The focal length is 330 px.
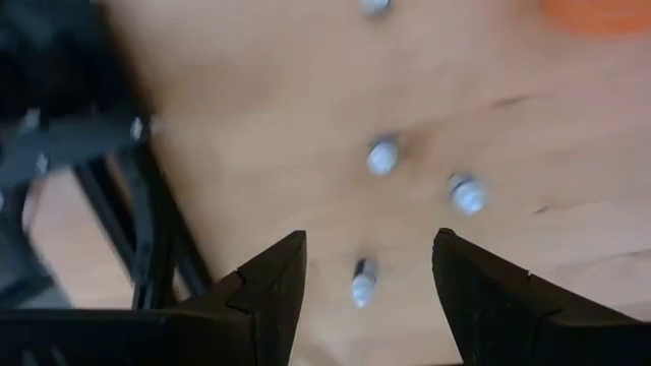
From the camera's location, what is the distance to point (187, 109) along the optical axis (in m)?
0.274

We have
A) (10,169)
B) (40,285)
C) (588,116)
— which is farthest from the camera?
(40,285)

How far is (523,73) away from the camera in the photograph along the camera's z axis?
0.219 metres

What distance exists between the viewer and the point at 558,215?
0.246 metres

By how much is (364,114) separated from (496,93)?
0.303ft

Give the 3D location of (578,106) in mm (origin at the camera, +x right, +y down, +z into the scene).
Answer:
(169, -54, 220)

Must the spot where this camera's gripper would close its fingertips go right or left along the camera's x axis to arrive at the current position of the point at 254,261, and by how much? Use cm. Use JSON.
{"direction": "left", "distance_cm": 2.8}

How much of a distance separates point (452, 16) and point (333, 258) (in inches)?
8.25

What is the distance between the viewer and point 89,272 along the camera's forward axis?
362 mm

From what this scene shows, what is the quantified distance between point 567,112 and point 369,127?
134 mm

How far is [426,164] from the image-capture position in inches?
9.93

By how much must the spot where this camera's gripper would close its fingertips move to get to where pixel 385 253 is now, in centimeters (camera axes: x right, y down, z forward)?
(3.9, 3.9, 17.5)

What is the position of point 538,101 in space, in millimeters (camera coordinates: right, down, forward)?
(144, -58, 223)

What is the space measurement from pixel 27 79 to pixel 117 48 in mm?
76

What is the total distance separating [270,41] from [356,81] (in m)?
0.071

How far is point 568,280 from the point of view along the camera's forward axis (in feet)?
0.861

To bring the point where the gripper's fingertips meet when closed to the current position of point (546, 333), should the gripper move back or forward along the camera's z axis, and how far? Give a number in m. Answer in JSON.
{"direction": "back", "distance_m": 0.055}

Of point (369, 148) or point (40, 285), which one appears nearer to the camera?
point (369, 148)

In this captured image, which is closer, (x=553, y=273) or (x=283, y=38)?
(x=283, y=38)

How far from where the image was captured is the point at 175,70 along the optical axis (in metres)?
0.264

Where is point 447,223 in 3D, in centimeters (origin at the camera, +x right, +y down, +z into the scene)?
(9.6, 3.0, 26.5)

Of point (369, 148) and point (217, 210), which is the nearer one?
point (369, 148)

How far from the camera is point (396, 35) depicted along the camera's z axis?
8.89 inches

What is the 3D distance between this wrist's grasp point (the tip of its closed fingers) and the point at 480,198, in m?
0.147

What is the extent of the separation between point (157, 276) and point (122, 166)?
0.331 ft

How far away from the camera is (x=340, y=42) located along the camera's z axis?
0.768ft

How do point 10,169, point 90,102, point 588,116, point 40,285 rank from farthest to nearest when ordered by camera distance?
point 40,285 → point 10,169 → point 90,102 → point 588,116
